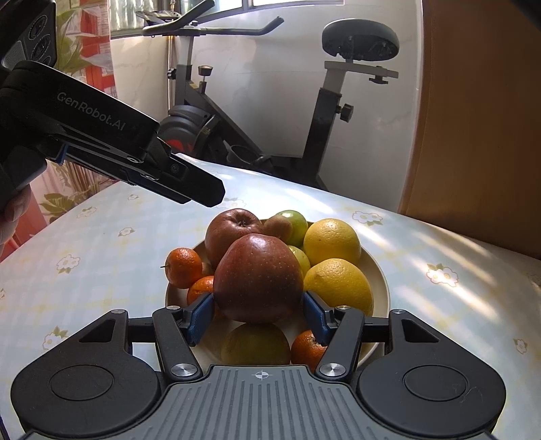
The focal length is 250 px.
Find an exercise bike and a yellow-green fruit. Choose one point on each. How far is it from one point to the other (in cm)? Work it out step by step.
Exercise bike: pixel (196, 129), depth ≈ 88.6 cm
Yellow-green fruit: pixel (329, 239), depth ≈ 21.5 cm
Gap across the image ≈ 51.4 cm
Depth gap = 88.6 - 21.5 = 67.1 cm
Total distance = sqrt(gap across the image^2 + depth gap^2) = sqrt(51.4^2 + 67.1^2) = 84.5 cm
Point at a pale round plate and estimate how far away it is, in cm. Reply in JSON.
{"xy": [207, 350], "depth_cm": 18.1}
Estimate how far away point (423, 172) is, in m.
0.32
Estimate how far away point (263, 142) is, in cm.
112.0
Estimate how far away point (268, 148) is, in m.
1.12
